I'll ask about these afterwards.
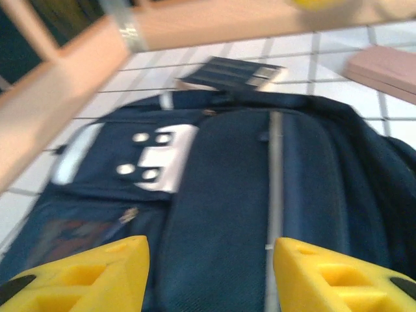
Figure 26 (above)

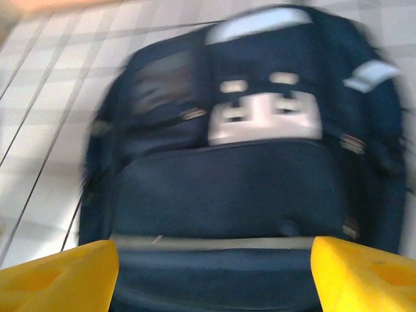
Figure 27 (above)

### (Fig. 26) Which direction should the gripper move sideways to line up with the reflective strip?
left

